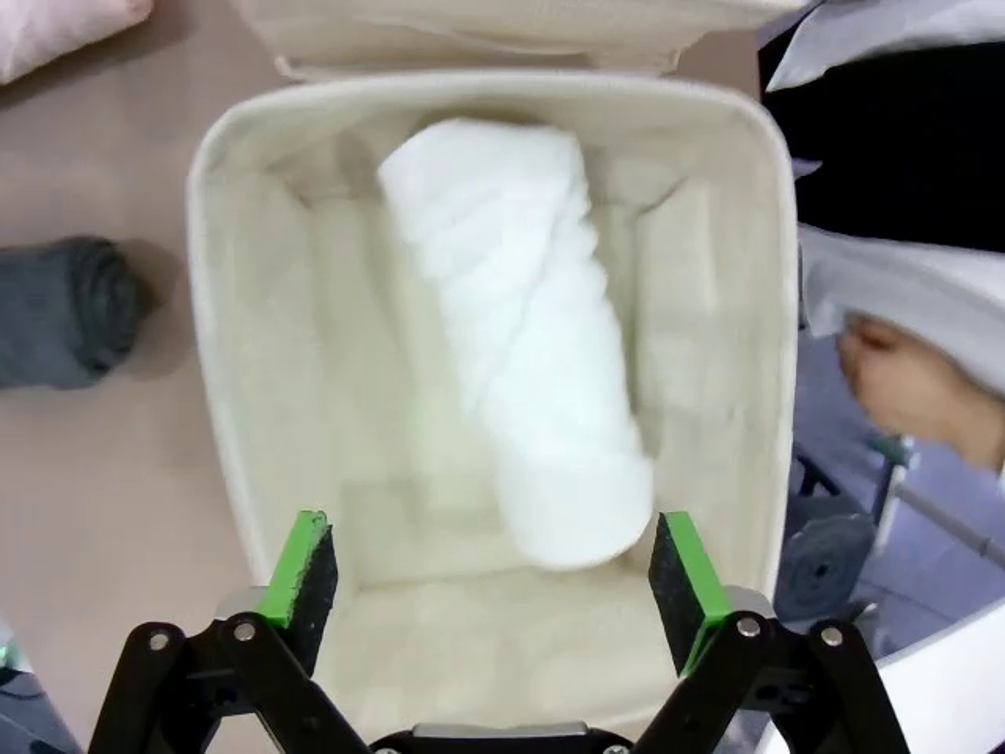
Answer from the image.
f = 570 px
how wide is the white towel, more than 3.7 cm? (yes/no)
Answer: Yes
How far away from the viewer does the white towel sit? Measure in cm. No need to be exact. Digits only.
Answer: 23
